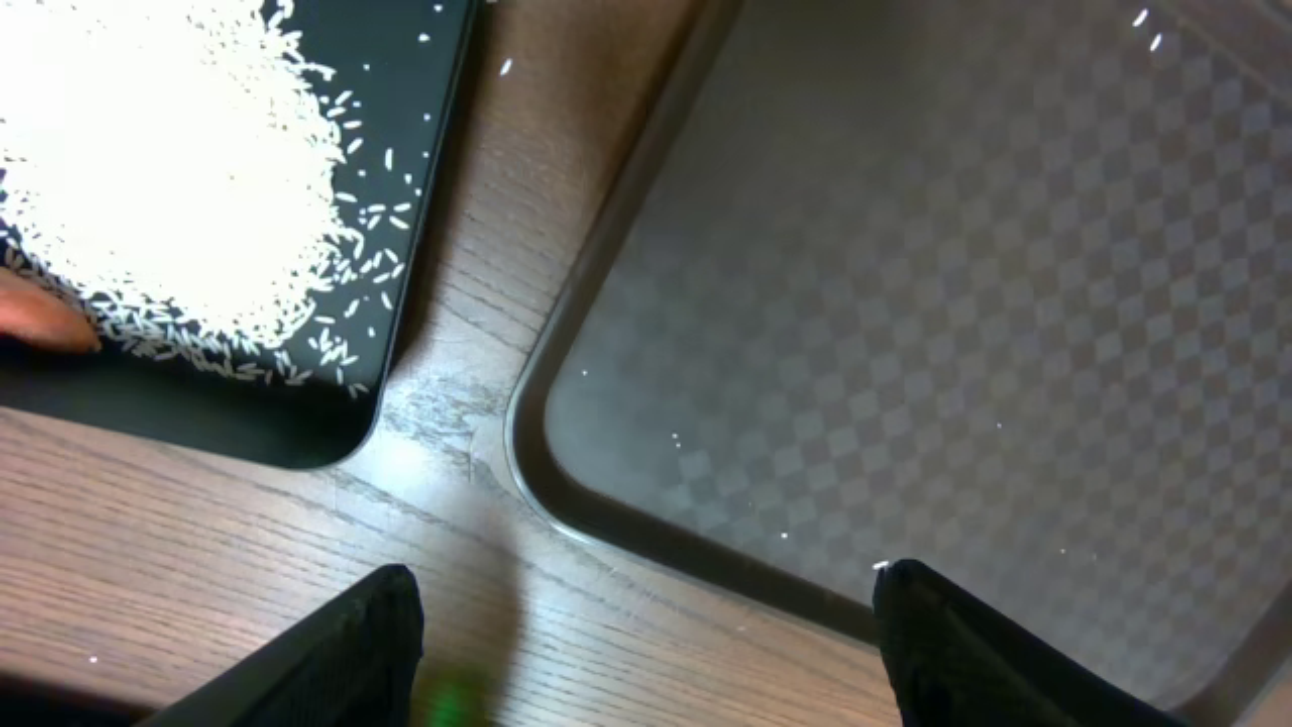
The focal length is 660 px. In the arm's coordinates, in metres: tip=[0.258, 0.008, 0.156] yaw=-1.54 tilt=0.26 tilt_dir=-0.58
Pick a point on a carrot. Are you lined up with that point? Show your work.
Carrot: pixel (37, 320)
Going straight down, the gripper lands at: (584, 347)
Offset right in the image ≈ -0.181 m
Offset up in the image ≈ 0.017 m
Image right, in the arm's axes = (cos(yaw), sin(yaw)) = (cos(-1.54), sin(-1.54)) = (0.031, -1.000)
Image up, in the arm's axes = (-sin(yaw), cos(yaw)) = (1.000, 0.031)
Move = offset right × image right + offset up × image up = -0.181 × (0.031, -1.000) + 0.017 × (1.000, 0.031) = (0.011, 0.182) m
Goal = tip + move = (0.258, 0.008) + (0.011, 0.182) = (0.269, 0.190) m
Distance to move = √(0.011² + 0.182²) = 0.182 m
Lined up (within 0.02 m)? 0.182 ≥ 0.02, so no
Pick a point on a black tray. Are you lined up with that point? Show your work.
Black tray: pixel (863, 374)
Going straight down, the gripper lands at: (584, 347)
Offset right in the image ≈ 0.116 m
Offset up in the image ≈ -0.014 m
Image right, in the arm's axes = (cos(yaw), sin(yaw)) = (cos(-1.54), sin(-1.54)) = (0.031, -1.000)
Image up, in the arm's axes = (-sin(yaw), cos(yaw)) = (1.000, 0.031)
Move = offset right × image right + offset up × image up = 0.116 × (0.031, -1.000) + (-0.014) × (1.000, 0.031) = (-0.010, -0.116) m
Goal = tip + move = (0.258, 0.008) + (-0.010, -0.116) = (0.248, -0.108) m
Distance to move = √((-0.010)² + (-0.116)²) = 0.116 m
Lined up (within 0.02 m)? 0.116 ≥ 0.02, so no
